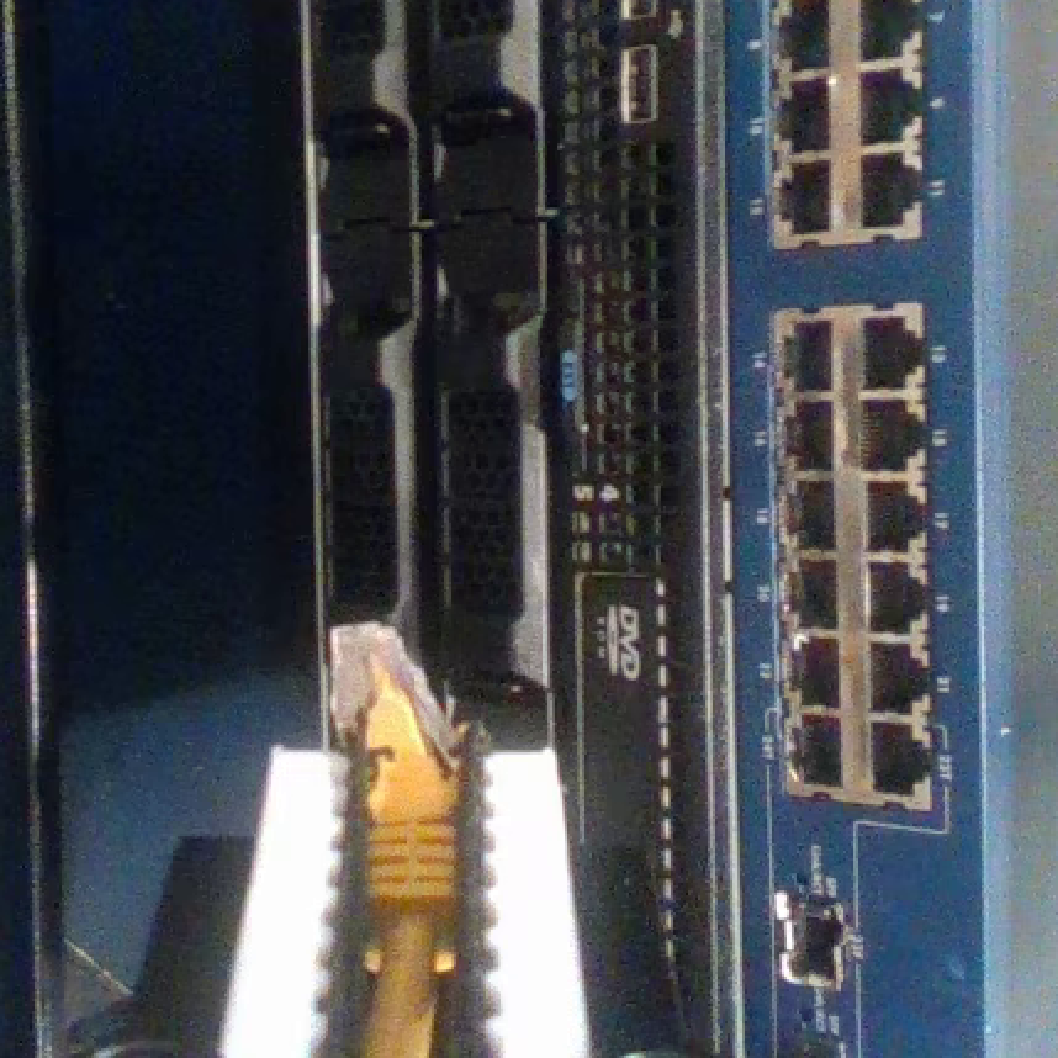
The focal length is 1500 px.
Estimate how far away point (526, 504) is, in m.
0.279
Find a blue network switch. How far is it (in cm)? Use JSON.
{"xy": [948, 257], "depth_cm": 25.3}
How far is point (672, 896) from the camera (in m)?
0.274
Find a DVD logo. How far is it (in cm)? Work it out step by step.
Position in the image: (620, 615)
Opposite edges: (623, 605), (623, 676)
Span in the image = 676 - 605 = 71 px
True span ≈ 1.3 cm
Distance from the camera = focal length · true span / span in the image = 1500 · 1.3 / 71 = 27.5 cm
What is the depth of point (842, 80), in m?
0.261
